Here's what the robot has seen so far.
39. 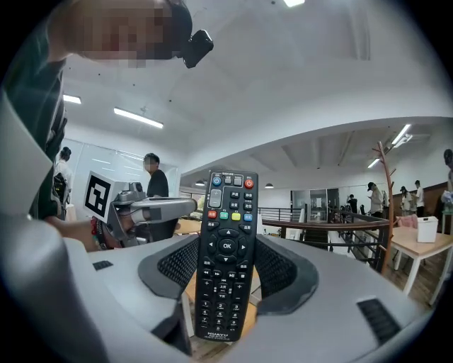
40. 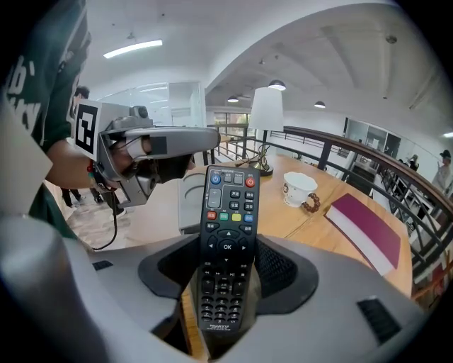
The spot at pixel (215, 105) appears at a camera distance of 544 centimetres.
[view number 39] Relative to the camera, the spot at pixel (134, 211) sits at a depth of 14 centimetres.
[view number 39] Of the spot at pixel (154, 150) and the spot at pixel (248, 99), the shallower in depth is the spot at pixel (248, 99).
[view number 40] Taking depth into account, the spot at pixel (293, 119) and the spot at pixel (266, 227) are 803 centimetres apart.
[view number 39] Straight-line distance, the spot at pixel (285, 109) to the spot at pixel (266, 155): 388 centimetres.
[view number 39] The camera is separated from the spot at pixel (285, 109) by 146 centimetres.
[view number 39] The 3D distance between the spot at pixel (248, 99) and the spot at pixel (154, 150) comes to 327 centimetres.
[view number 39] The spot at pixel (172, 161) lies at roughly 353 centimetres from the camera.
